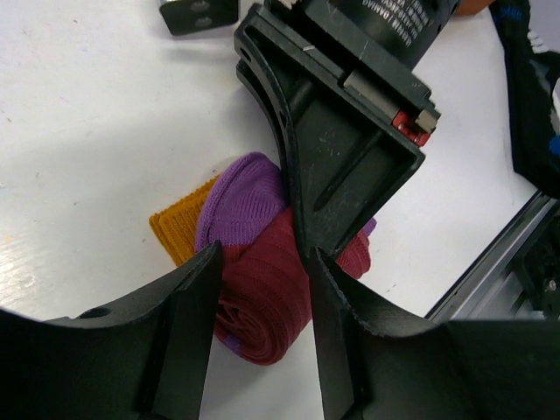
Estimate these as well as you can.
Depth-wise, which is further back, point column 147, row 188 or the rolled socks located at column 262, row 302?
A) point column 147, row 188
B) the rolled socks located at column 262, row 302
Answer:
A) point column 147, row 188
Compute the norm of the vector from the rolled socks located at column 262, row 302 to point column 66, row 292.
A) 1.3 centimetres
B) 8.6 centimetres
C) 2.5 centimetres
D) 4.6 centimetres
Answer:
B) 8.6 centimetres
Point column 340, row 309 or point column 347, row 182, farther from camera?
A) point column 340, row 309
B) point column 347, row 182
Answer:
B) point column 347, row 182
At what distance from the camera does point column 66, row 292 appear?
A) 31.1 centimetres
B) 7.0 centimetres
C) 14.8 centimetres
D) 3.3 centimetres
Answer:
C) 14.8 centimetres
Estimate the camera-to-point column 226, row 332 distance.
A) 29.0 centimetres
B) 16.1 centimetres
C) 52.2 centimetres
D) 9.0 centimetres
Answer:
B) 16.1 centimetres
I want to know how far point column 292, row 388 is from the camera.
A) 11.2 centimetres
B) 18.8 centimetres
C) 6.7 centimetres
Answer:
B) 18.8 centimetres
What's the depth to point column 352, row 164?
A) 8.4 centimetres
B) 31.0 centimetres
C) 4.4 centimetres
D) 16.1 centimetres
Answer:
D) 16.1 centimetres
